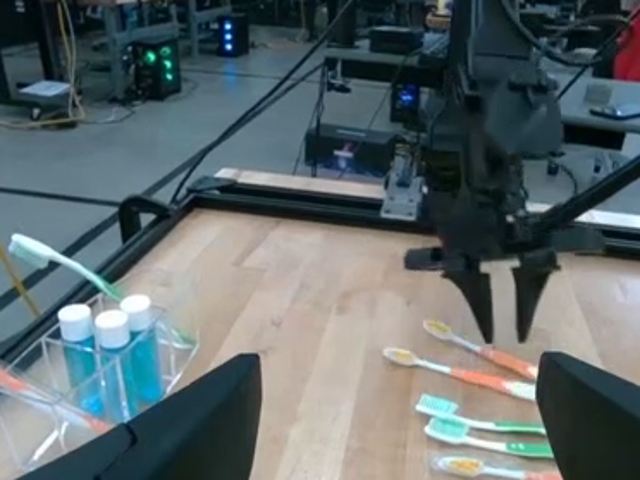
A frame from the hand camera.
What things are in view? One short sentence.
Toothbrushes, a clear holder with white-capped bottles of blue liquid, a wooden tabletop, a black robot arm and computers in the background are in view.

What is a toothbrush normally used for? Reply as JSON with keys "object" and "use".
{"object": "toothbrush", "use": "cleaning teeth"}

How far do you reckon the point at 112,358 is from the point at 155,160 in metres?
~3.19 m.

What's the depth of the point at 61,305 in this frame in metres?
~0.57 m.

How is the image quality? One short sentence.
The image is somewhat soft and low in resolution, but the tabletop is well lit.

